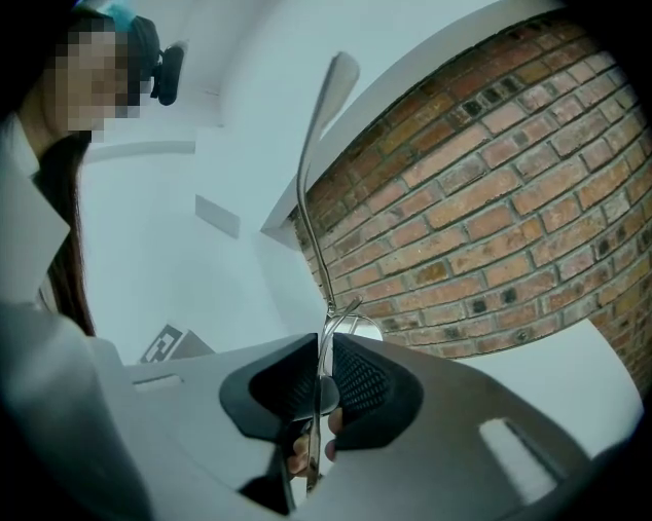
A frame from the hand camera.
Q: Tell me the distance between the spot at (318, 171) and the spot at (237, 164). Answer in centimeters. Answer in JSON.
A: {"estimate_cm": 37.4}
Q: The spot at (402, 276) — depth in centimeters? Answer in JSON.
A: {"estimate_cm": 39.7}
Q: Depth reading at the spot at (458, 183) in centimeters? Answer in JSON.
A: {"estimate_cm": 26.2}
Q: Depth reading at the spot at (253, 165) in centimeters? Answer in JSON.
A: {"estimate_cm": 48.8}
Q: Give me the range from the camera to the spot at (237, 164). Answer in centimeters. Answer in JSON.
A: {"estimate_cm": 52.4}
